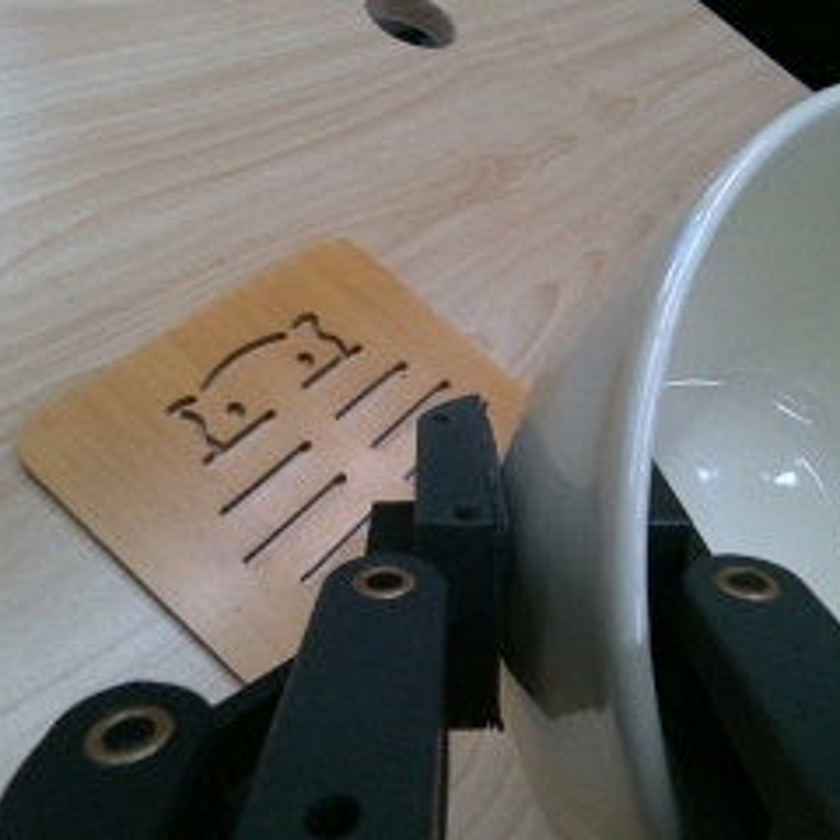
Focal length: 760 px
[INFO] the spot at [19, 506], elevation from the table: 0 inches
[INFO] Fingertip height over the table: 5 inches
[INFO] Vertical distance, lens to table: 8 inches
